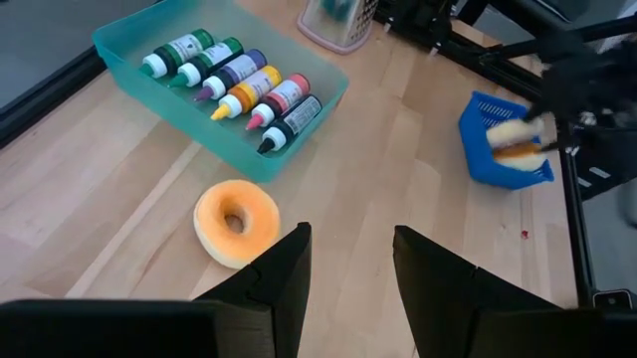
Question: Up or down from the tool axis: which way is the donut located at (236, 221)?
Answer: Down

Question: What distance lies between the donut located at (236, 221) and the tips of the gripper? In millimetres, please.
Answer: Roughly 257 millimetres

